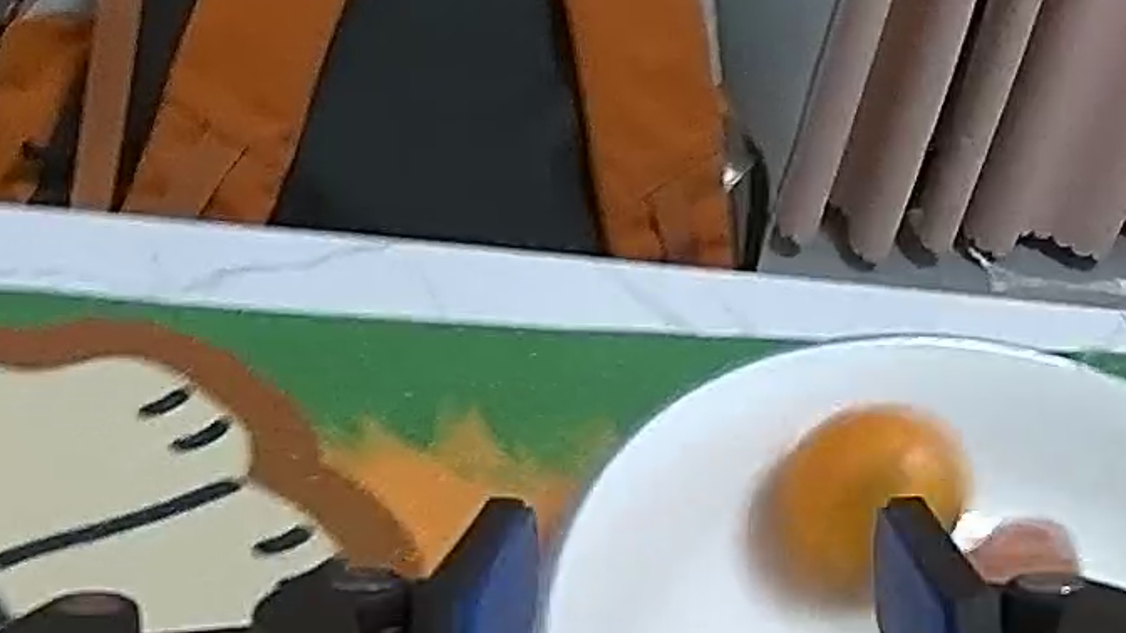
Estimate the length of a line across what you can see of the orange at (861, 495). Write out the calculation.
Actual size ≈ 4.6 cm
Endpoints: (778, 562), (946, 428)
Apparent size = √((946 - 778)² + (562 - 428)²) = 215 px
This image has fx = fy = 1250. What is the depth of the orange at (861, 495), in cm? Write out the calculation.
Depth = focal length · actual size / apparent size = 1250 · 4.6 / 215 = 26.7 cm
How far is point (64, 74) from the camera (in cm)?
51.2
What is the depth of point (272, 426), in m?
0.282
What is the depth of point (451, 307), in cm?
33.5
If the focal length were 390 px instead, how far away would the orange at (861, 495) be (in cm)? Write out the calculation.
Depth = focal length · actual size / apparent size = 390 · 4.6 / 215 = 8.3 cm
